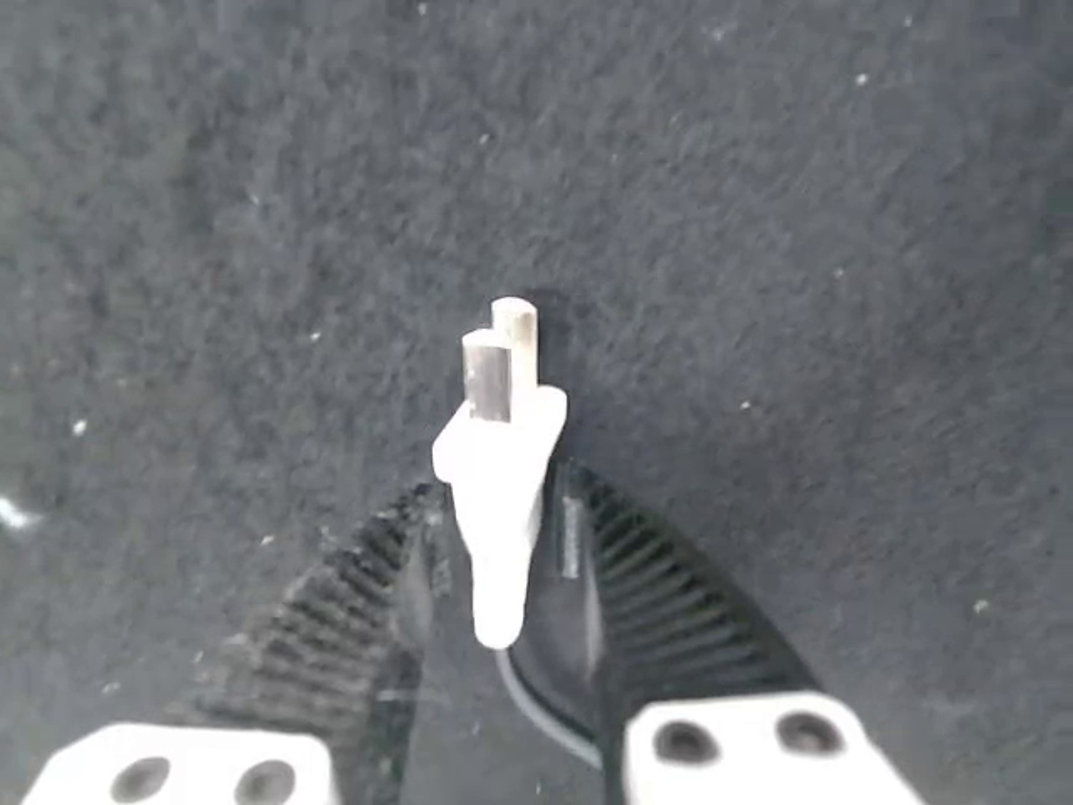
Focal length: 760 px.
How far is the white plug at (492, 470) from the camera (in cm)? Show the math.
Actual size ≈ 1.6 cm
Edge pixels: (434, 458), (542, 481)
Size in pixels = √((542 − 434)² + (481 − 458)²) = 110 px
Depth = focal length × actual size / size in pixels = 760 × 1.6 / 110 = 11.1 cm
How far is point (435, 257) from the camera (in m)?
0.11
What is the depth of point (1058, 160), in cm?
10.6
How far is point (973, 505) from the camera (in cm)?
12.6
